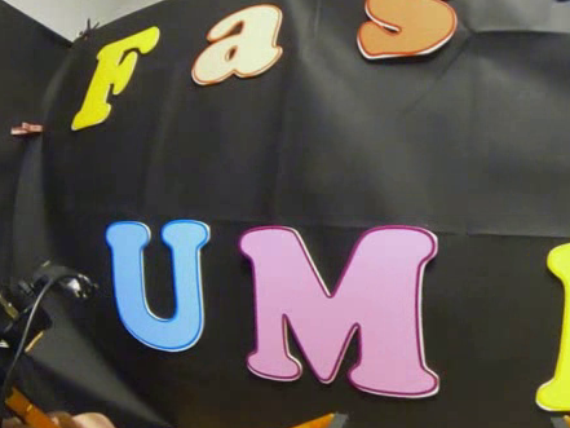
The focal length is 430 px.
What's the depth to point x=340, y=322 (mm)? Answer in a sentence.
The distance from the camera to point x=340, y=322 is 543 mm.
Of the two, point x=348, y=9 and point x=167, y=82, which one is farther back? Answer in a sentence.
Comparing point x=348, y=9 with point x=167, y=82, the object at greater depth is point x=167, y=82.
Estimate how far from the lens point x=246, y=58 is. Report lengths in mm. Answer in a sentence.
The depth of point x=246, y=58 is 691 mm.
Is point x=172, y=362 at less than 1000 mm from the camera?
Yes.
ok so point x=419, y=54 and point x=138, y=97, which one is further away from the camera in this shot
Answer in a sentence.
Between point x=419, y=54 and point x=138, y=97, the object deeper in the scene is point x=138, y=97.
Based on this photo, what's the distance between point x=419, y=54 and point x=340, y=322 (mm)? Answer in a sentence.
The Euclidean distance from point x=419, y=54 to point x=340, y=322 measures 444 mm.
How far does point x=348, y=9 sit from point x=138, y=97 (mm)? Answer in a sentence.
Point x=348, y=9 lies at a distance from point x=138, y=97 of about 461 mm.
